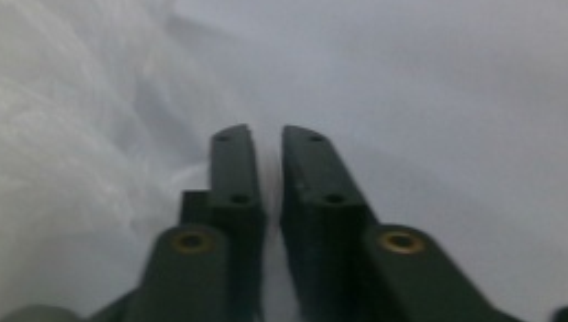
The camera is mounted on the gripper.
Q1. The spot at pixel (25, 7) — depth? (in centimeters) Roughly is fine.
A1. Roughly 15 cm from the viewpoint.

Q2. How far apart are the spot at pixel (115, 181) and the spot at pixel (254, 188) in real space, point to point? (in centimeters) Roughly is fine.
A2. Somewhere around 4 cm.

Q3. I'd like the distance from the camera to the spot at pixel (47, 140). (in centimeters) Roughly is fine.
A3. It's roughly 11 cm from the lens.

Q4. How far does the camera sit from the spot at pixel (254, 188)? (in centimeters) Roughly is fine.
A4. The spot at pixel (254, 188) sits about 8 cm away.

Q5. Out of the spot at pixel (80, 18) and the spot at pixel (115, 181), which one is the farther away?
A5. The spot at pixel (80, 18).

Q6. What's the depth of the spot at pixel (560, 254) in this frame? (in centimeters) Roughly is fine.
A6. About 12 cm.

